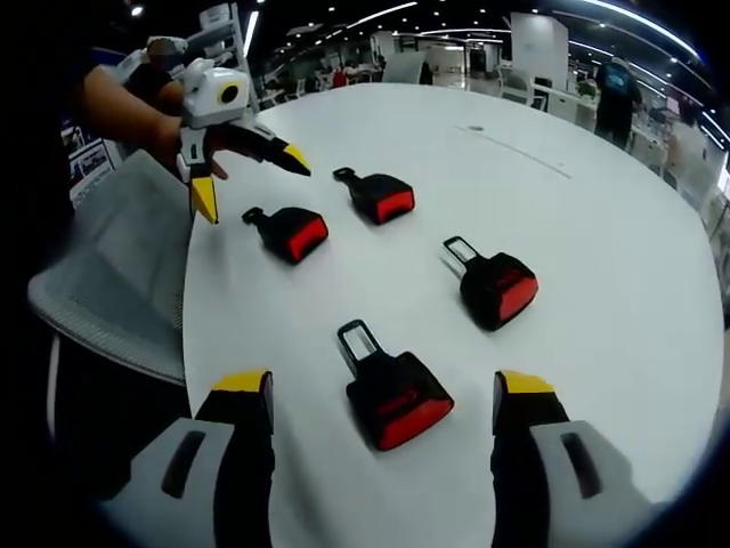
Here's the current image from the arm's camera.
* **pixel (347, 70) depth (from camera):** 342cm
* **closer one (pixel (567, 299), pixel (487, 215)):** pixel (567, 299)
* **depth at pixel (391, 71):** 136cm
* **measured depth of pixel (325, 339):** 17cm
